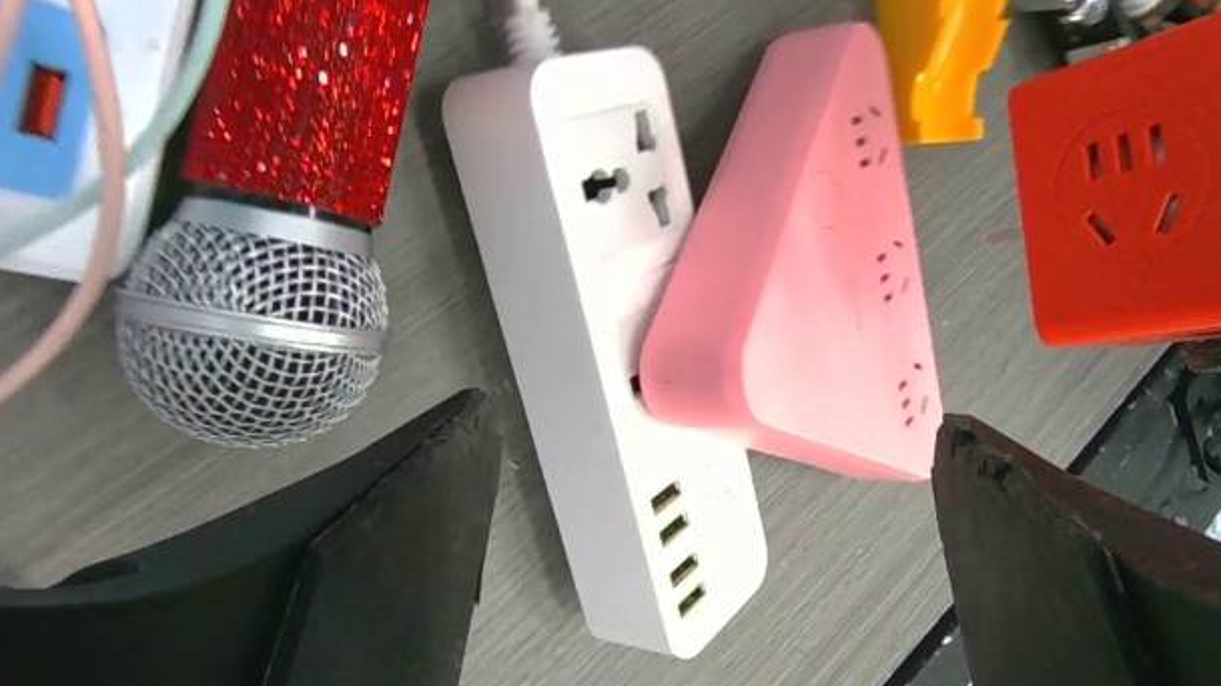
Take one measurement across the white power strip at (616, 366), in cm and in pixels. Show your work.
Actual size ~ 15.5 cm
Edges: (545, 60), (685, 656)
Apparent size = sqrt((685 - 545)**2 + (656 - 60)**2) = 612 px
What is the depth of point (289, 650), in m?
0.076
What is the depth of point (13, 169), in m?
0.152
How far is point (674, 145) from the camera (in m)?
0.230
